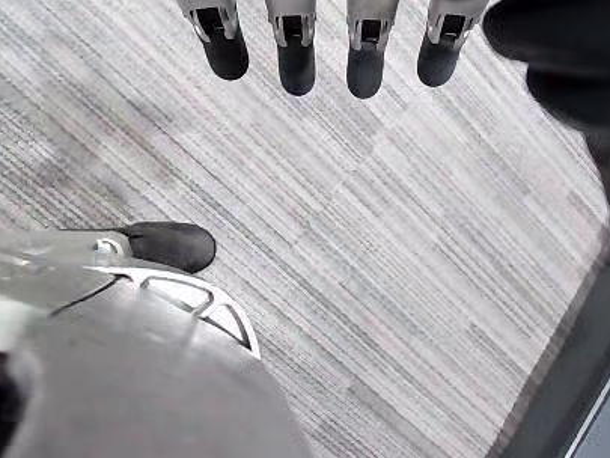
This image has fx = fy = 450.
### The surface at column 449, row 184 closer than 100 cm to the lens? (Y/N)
Y

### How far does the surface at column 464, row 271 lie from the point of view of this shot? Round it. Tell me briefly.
Roughly 71 cm from the viewpoint.

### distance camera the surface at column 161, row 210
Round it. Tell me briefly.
Depth: 59 cm.

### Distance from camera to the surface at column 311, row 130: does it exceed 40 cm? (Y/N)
Y

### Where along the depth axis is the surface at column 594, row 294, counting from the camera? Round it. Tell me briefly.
Looks like 77 cm.

